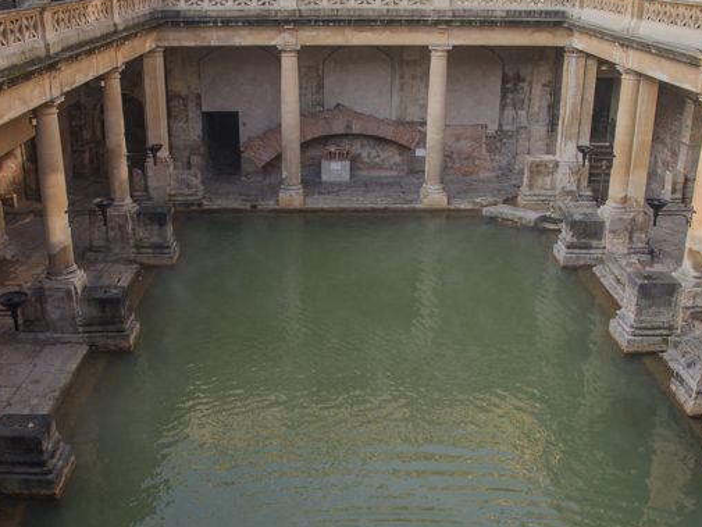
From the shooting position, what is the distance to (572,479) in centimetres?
1041

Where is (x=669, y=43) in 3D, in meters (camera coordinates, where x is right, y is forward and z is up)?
(5.21, 14.31, 3.60)

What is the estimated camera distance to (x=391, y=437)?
11.1 metres

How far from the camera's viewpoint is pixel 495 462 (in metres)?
10.6

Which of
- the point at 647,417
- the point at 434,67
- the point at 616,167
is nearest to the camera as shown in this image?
the point at 647,417

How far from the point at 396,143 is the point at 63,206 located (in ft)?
41.1

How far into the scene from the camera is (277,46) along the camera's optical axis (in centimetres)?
2067

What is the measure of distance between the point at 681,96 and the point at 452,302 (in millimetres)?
9213

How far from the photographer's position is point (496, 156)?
2490 centimetres

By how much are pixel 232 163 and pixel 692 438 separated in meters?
17.1

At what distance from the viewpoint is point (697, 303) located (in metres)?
13.6

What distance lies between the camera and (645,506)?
997 centimetres

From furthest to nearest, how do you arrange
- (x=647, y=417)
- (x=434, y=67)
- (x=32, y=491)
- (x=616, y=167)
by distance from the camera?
(x=434, y=67) → (x=616, y=167) → (x=647, y=417) → (x=32, y=491)

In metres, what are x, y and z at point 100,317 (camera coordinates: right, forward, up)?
(-4.06, 13.45, -0.88)

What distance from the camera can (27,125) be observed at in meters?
16.8

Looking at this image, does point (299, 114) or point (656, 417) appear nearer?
point (656, 417)

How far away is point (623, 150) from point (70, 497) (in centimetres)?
1263

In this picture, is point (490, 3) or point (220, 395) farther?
point (490, 3)

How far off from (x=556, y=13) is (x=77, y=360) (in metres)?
14.0

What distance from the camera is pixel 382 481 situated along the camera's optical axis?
1006 cm

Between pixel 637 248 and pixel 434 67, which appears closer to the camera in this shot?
pixel 637 248

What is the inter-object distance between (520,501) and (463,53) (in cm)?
1661

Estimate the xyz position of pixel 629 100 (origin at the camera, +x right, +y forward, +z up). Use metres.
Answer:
(5.37, 16.82, 3.14)
